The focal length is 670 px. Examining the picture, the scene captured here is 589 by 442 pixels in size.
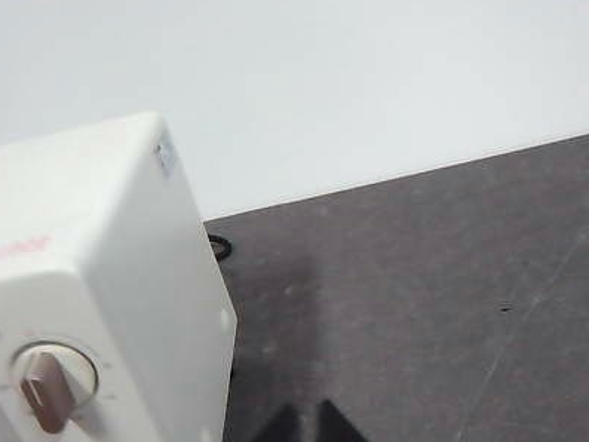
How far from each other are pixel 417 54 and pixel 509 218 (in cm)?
20.0

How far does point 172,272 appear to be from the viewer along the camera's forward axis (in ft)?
1.253

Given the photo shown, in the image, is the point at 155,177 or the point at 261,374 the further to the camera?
the point at 261,374

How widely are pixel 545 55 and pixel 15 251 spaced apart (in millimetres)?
581

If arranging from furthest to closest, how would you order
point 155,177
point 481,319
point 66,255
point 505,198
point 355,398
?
point 505,198 > point 481,319 > point 355,398 > point 155,177 > point 66,255

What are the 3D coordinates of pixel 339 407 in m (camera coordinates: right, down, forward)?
(0.030, 0.126, 0.444)

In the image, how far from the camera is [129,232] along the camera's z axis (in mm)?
328

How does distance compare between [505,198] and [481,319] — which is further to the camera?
[505,198]

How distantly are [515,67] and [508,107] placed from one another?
0.137ft

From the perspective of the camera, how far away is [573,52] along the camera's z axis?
691mm

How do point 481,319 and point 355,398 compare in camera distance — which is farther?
point 481,319

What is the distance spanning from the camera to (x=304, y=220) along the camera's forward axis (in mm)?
713

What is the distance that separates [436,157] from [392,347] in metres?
0.314

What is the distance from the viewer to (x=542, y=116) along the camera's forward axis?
72.2 cm

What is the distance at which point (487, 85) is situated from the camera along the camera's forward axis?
707 millimetres

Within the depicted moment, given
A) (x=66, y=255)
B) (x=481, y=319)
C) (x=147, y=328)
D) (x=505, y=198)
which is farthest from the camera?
(x=505, y=198)

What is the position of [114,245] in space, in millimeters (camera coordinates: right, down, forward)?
(-82, 11, 305)

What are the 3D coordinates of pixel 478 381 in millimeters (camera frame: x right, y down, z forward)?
(121, 106, 432)

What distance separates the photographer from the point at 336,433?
0.103m

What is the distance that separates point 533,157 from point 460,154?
3.00 inches

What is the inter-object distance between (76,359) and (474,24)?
54.3cm

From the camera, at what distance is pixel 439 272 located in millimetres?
560

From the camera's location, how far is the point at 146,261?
1.116 feet
